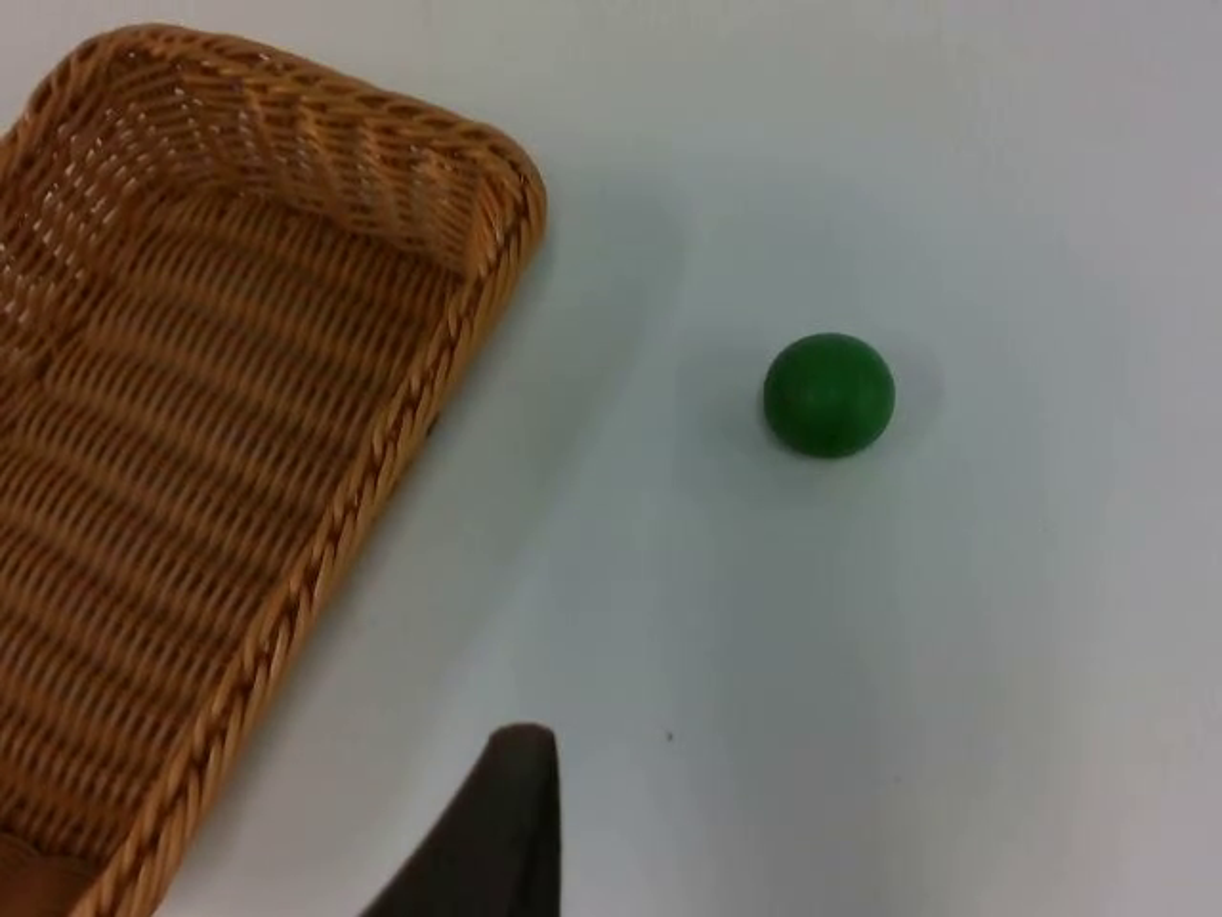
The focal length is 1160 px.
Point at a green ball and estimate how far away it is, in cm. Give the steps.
Location: (829, 398)
Endpoints: (760, 396), (894, 396)
Apparent size = 894 - 760 = 134 px
Actual size ≈ 4.4 cm
Distance = focal length × actual size / apparent size = 1160 × 4.4 / 134 = 38.1 cm
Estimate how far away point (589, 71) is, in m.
0.477
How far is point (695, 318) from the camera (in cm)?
43.3
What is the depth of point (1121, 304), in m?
0.428
